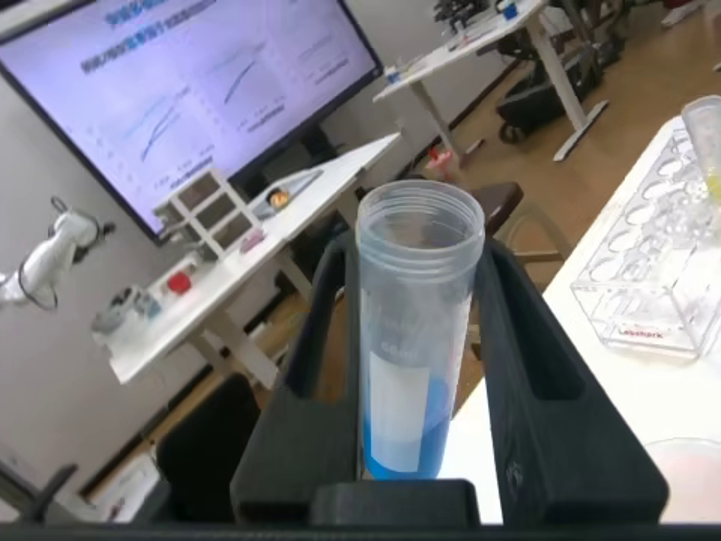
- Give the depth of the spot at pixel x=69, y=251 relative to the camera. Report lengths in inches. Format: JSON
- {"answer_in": 52.5}
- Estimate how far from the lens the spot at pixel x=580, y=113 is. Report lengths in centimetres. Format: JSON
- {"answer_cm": 245.8}
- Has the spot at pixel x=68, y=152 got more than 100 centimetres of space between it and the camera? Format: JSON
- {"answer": true}
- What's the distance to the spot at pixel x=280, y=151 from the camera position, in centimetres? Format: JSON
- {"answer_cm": 299.3}
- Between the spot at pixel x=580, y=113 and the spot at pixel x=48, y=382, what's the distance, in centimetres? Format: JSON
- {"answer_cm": 315.1}
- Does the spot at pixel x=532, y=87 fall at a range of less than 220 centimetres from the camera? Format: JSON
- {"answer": false}
